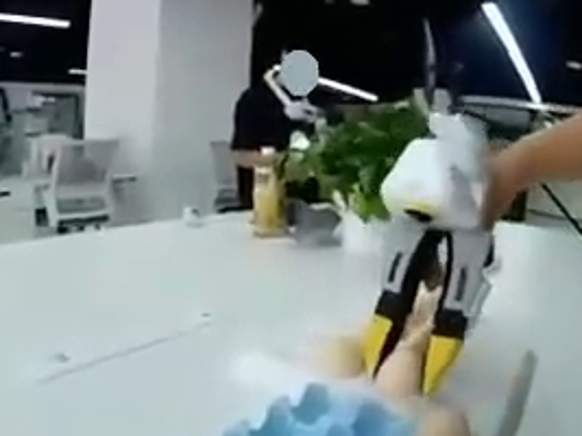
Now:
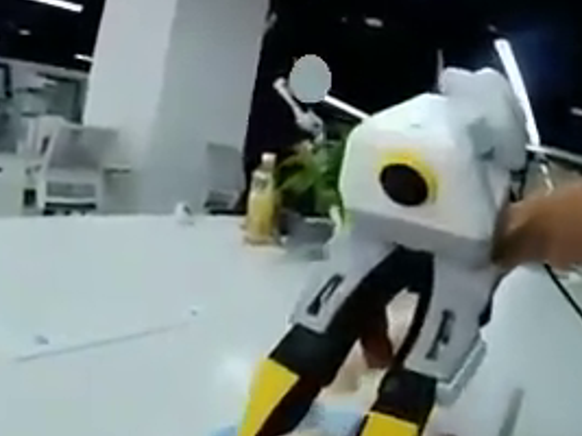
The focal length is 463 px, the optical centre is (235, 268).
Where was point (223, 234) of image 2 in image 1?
[232, 231]
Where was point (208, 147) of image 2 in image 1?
[210, 145]
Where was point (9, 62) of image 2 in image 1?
[4, 85]
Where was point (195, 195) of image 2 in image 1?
[203, 195]
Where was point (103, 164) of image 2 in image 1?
[109, 175]
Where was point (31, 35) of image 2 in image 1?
[23, 57]
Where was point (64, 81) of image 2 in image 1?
[62, 97]
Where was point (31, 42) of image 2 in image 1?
[24, 63]
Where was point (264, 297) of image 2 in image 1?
[275, 290]
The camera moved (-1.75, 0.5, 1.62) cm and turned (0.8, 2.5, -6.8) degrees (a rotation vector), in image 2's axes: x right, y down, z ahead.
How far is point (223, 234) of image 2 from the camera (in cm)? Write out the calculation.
Match in image 1: (232, 231)
Lens distortion: small
Corrected for the turn = (232, 231) rotated by (-0.8, -2.5, 6.8) degrees = (216, 236)
Parallax in x = 216 - 223 = -7 px, too small to triangulate
Depth by eye ≈ 113.6 cm
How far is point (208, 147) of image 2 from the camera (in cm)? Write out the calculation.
Match in image 1: (210, 145)
Lens distortion: small
Corrected for the turn = (210, 145) rotated by (-0.8, -2.5, 6.8) degrees = (204, 148)
Parallax in x = 204 - 208 = -4 px, too small to triangulate
Depth by eye ≈ 311.1 cm
